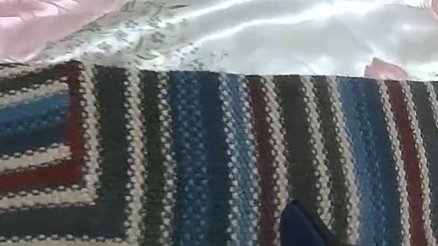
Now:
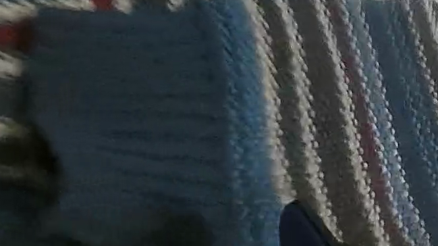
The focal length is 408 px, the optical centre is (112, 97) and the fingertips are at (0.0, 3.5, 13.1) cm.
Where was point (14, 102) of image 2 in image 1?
[22, 226]
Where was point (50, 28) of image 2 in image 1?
[43, 171]
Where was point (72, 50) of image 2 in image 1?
[60, 184]
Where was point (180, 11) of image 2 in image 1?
[139, 139]
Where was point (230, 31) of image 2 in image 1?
[177, 148]
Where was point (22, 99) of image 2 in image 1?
[28, 224]
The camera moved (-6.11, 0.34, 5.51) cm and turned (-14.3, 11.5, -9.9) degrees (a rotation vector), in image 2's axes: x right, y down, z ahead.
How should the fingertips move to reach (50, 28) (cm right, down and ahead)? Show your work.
In image 1: (43, 171)
Lens distortion: small
Without the rotation = (43, 171) rotated by (14.3, -11.5, 9.9) degrees = (-48, 49)
Disparity in x = -48 - 50 = -98 px
Pixels from centre = -48 - 112 = -160 px
Depth = (focal length × move right - pixels from centre × move ahead) / disparity = (408 × (-6.11) - (-160) × 5.51) / (-98) = (-2492.88 - (-881.6)) / (-98) = -1611.28 / (-98) = 16.4 cm
Right of the camera = (x - centre x) × depth / focal length = (50 - 112) × 16.4 / 408 = -2.5 cm
Down from the camera = (y - centre y) × depth / focal length = (28 - 97) × 16.4 / 408 = -2.8 cm
From the fingertips = (right, down, depth) - fingertips = (-2.5, -2.8, 16.4) - (0.0, 3.5, 13.1) = (-2.5, -6.3, 3.3) cm
Between the fingers? no
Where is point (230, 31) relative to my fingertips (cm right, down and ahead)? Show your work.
In image 1: (177, 148)
Lens distortion: small
Without the rotation = (177, 148) rotated by (14.3, -11.5, 9.9) degrees = (94, 49)
Disparity in x = 94 - 230 = -136 px
Pixels from centre = 94 - 112 = -18 px
Depth = (focal length × move right - pixels from centre × move ahead) / disparity = (408 × (-6.11) - (-18) × 5.51) / (-136) = (-2492.88 - (-99.18)) / (-136) = -2393.7 / (-136) = 17.6 cm
Right of the camera ≈ 5.3 cm
Down from the camera ≈ -3.0 cm
From the fingertips = (right, down, depth) - fingertips = (5.3, -3.0, 17.6) - (0.0, 3.5, 13.1) = (5.3, -6.5, 4.5) cm
Between the fingers? no
